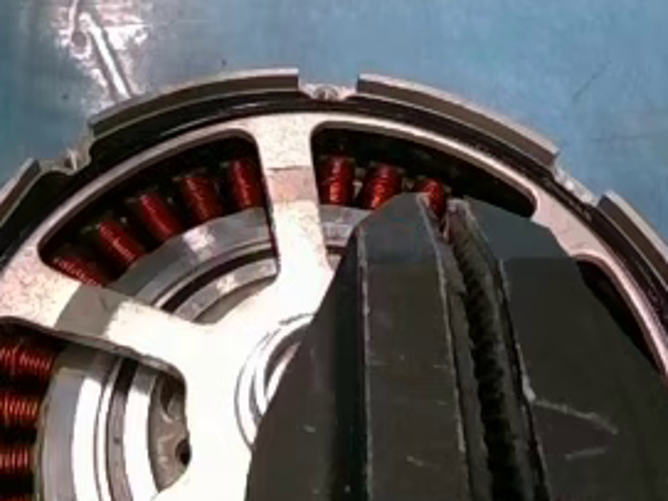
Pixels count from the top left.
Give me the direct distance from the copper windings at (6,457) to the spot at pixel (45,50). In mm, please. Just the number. 86
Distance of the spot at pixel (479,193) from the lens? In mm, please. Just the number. 122
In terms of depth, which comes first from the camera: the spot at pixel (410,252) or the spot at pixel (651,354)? spot at pixel (410,252)
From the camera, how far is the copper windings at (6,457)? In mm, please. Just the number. 107
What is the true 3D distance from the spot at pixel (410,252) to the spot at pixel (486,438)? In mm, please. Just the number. 21
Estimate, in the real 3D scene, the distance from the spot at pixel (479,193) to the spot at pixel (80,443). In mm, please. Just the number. 55
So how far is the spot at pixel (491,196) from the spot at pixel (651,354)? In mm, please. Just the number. 26
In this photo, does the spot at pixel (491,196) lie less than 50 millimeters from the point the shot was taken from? nope
